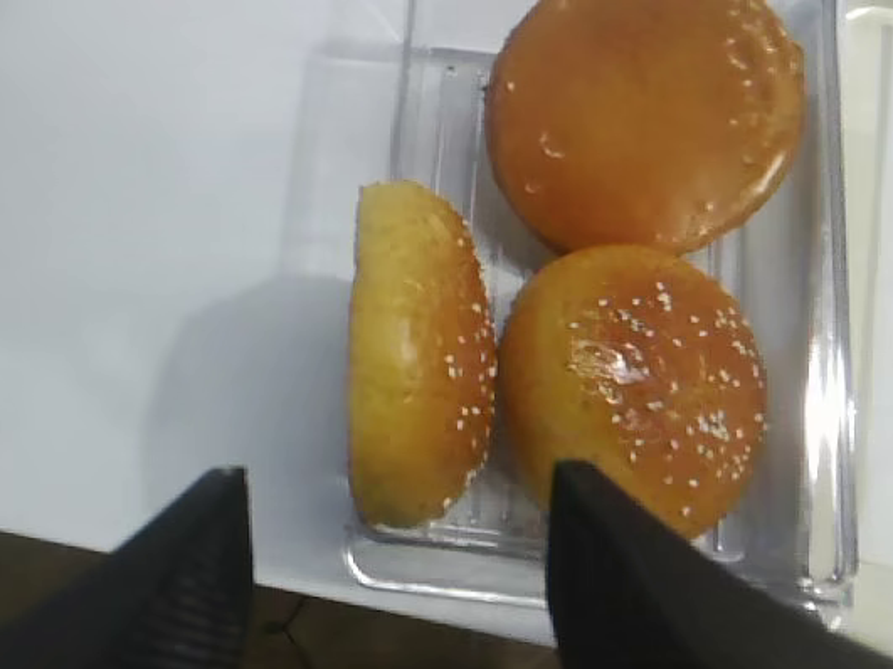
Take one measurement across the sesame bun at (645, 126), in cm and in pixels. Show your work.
Physical size ≈ 9.5 cm
Opposite edges: (486, 126), (801, 126)
Size in pixels = 801 - 486 = 315 px
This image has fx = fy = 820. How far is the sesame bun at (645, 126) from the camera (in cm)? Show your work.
Distance from the camera = focal length · physical size / size in pixels = 820 · 9.5 / 315 = 24.7 cm
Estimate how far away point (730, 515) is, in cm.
26.5
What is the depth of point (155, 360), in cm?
28.0
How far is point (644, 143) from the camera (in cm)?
25.5
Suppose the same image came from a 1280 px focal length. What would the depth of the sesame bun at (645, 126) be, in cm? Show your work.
Distance from the camera = focal length · physical size / size in pixels = 1280 · 9.5 / 315 = 38.6 cm
